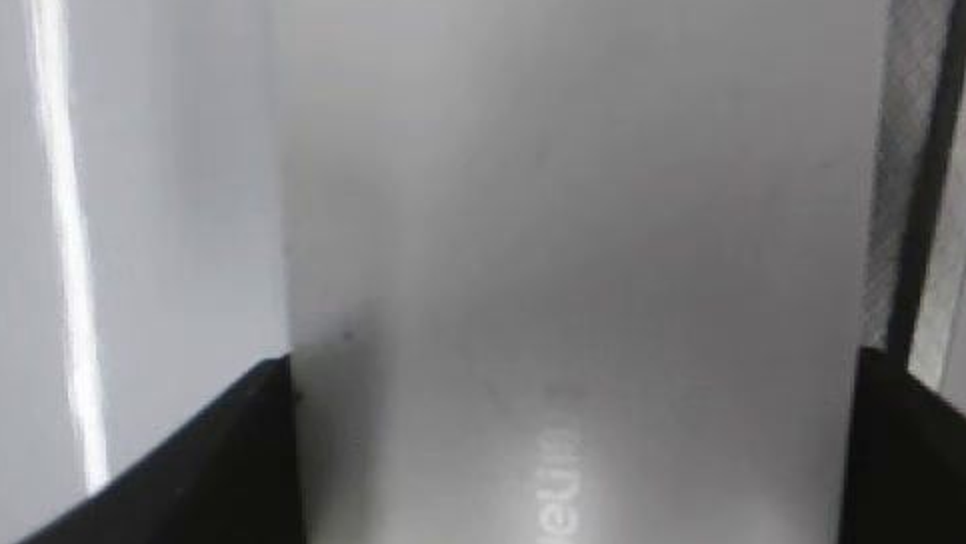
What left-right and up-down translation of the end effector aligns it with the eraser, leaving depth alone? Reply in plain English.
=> Move 0.0 in right and 1.3 in up.
